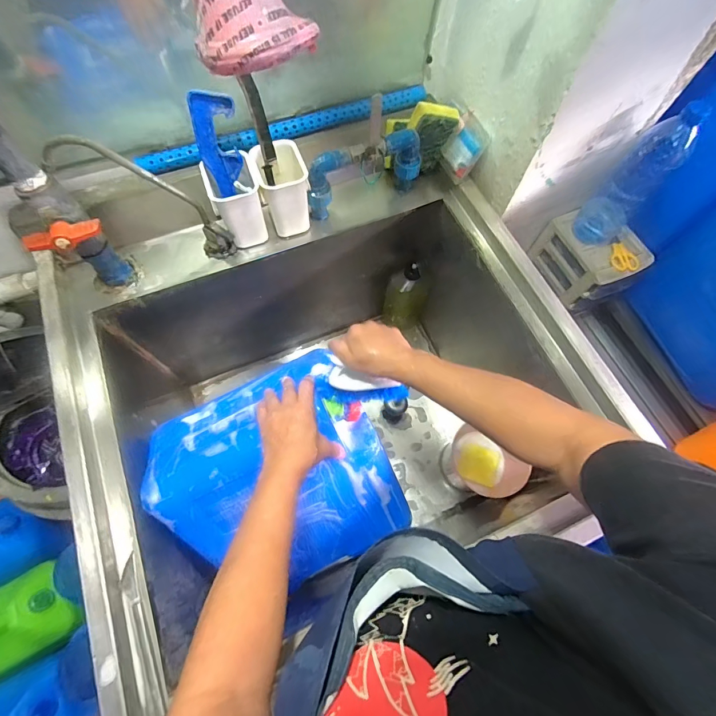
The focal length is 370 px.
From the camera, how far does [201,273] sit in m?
0.634

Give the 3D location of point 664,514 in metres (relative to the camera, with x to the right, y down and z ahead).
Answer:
(0.206, 0.105, 0.252)

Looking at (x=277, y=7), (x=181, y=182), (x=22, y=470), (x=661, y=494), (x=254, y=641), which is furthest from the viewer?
(x=22, y=470)

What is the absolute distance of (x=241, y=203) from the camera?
0.555 m

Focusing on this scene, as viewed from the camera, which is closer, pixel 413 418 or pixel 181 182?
pixel 181 182

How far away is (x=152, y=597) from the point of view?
45.6 cm

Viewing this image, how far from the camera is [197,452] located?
520 millimetres

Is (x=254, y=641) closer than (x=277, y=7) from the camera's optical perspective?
No

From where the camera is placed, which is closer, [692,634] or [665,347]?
[692,634]

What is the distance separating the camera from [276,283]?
3.352 feet

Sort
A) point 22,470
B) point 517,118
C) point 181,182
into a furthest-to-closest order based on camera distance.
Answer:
1. point 22,470
2. point 181,182
3. point 517,118

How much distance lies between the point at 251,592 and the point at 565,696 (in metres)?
0.245

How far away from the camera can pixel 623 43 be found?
452 mm

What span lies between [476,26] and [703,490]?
66.9cm

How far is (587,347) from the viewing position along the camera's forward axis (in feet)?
1.803

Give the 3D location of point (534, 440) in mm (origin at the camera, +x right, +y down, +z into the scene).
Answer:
(184, 85, 389)

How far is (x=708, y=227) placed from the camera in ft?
2.170

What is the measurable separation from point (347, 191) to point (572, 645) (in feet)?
2.152

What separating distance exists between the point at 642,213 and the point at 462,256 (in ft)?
1.170

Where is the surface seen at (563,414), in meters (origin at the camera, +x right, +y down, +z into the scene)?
(0.207, 0.057, 0.378)

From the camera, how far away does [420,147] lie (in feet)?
2.048

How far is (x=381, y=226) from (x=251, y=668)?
2.191 ft

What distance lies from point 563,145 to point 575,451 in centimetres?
47.8
